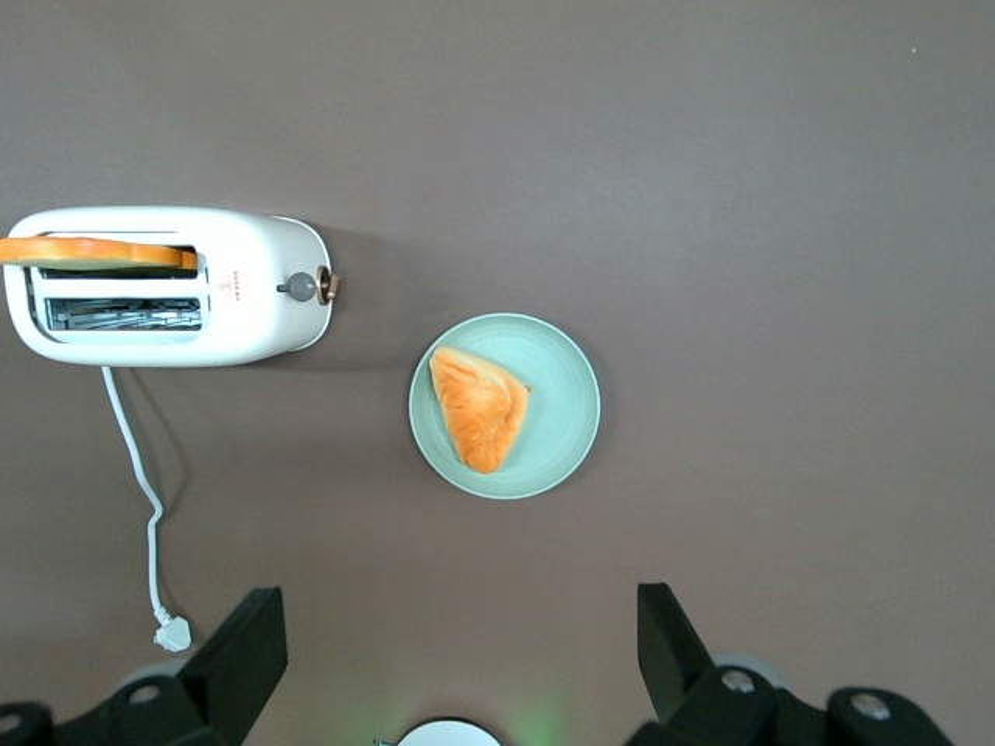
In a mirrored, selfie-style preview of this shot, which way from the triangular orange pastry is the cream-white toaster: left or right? Right.
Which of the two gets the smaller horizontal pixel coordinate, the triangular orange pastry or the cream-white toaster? The cream-white toaster.
